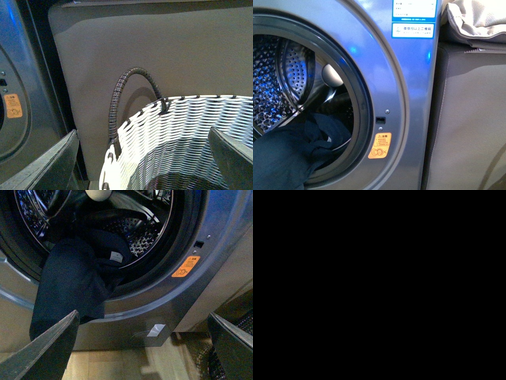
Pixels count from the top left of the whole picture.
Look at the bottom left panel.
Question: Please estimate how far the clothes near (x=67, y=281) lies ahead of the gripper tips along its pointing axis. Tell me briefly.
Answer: 8.7 inches forward.

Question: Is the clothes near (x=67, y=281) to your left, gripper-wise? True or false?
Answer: true

